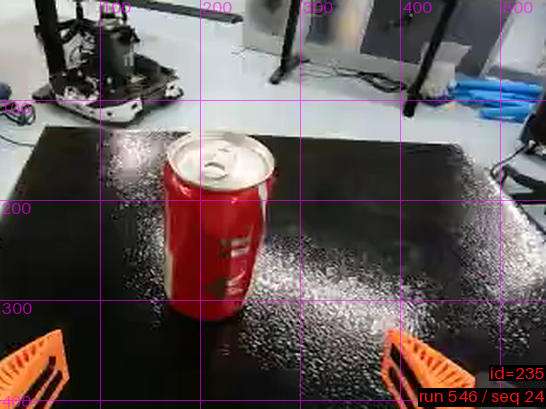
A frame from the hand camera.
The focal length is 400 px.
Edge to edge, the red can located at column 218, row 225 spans 6 cm.
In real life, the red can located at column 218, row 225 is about 12 cm long.
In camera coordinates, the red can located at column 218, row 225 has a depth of 21 cm.
